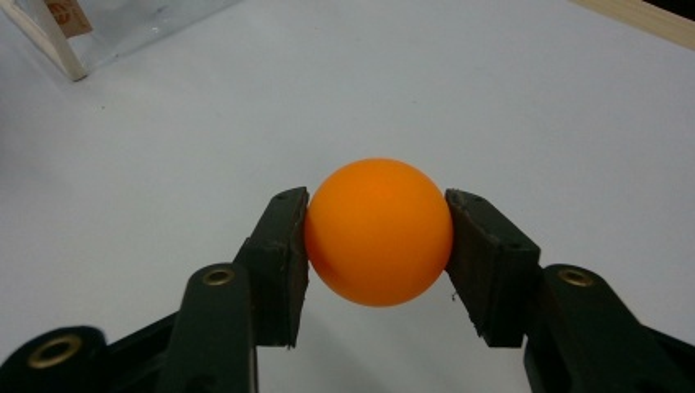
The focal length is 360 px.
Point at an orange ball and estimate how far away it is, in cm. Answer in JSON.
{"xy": [377, 221], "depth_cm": 7.6}
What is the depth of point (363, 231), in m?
0.076
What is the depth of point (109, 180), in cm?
20.9
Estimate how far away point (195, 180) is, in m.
0.210
